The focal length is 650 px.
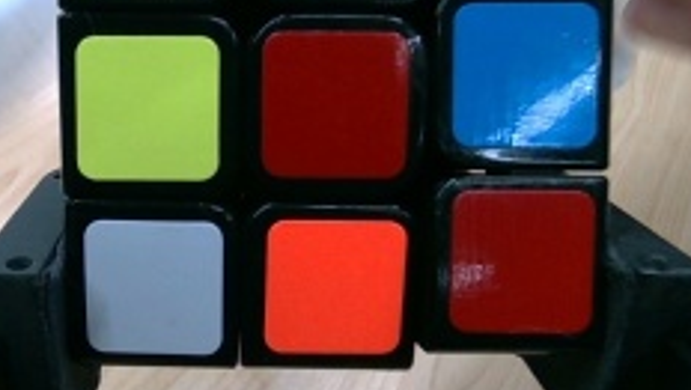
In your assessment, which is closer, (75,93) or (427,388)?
(75,93)

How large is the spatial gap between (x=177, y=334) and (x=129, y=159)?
2.2 centimetres

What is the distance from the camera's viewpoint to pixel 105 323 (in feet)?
0.241

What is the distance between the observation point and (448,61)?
7.4cm

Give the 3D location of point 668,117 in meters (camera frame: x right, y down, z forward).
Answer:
(0.145, -0.035, 0.323)

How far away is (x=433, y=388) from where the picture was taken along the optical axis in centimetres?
20.7

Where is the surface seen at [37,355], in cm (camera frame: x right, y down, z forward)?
(-3.5, 1.8, 6.8)

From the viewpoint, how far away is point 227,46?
0.070 m

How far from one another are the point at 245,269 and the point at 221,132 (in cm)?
1.6

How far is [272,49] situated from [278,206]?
18 millimetres

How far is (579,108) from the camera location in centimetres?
7.7

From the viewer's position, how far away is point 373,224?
0.246ft

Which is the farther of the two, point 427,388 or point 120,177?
point 427,388

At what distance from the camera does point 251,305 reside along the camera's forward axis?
2.96 inches

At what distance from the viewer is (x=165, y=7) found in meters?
0.069

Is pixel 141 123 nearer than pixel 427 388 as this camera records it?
Yes

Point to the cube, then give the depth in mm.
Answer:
(335, 105), 73 mm
